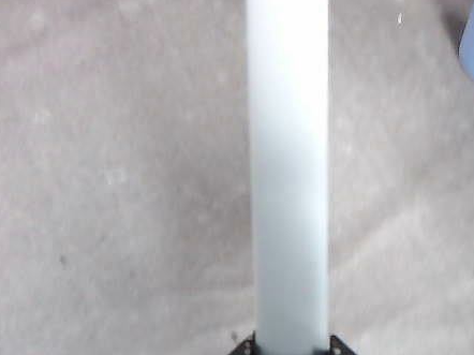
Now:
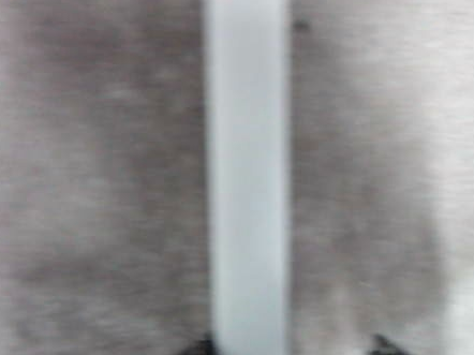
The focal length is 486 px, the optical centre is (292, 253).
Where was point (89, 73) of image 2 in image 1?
[191, 215]
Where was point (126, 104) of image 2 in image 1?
[207, 221]
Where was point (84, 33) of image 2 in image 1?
[185, 202]
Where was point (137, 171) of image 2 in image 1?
[219, 243]
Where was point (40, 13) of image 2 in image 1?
[167, 201]
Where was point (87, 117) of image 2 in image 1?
[195, 230]
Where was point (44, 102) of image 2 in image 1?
[179, 231]
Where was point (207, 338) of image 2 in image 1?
on the gripper
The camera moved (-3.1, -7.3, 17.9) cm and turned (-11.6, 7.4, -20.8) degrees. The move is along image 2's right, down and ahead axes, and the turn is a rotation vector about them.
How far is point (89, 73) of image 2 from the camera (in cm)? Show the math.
In image 1: (191, 215)
Lens distortion: small
With the camera's turn undone = (191, 215) rotated by (11.6, -7.4, 20.8) degrees = (159, 63)
Parallax in x = 159 - 89 = 70 px
Pixels from centre = 159 - 292 = -133 px
Depth = (focal length × move right - pixels from centre × move ahead) / parallax = (486 × (-3.1) - (-133) × 17.9) / 70 = (-1506.6 - (-2380.7)) / 70 = 874.1 / 70 = 12.5 cm
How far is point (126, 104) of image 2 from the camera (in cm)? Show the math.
In image 1: (207, 221)
Lens distortion: small
With the camera's turn undone = (207, 221) rotated by (11.6, -7.4, 20.8) degrees = (174, 76)
Parallax in x = 174 - 126 = 48 px
Pixels from centre = 174 - 292 = -118 px
Depth = (focal length × move right - pixels from centre × move ahead) / parallax = (486 × (-3.1) - (-118) × 17.9) / 48 = (-1506.6 - (-2112.2)) / 48 = 605.6 / 48 = 12.6 cm
